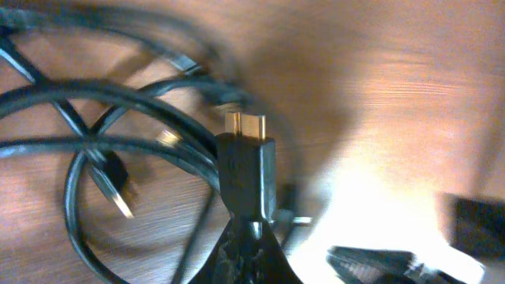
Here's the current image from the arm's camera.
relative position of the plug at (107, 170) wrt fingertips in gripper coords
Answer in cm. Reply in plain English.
The TCP reaches the plug at (107, 170) after a tool-frame translation of 6.7 cm left, 0.9 cm up and 3.0 cm forward.
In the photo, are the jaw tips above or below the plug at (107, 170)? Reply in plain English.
In the photo, the jaw tips are below the plug at (107, 170).
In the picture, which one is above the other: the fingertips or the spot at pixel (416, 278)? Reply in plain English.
The fingertips appear above the spot at pixel (416, 278) in the picture.
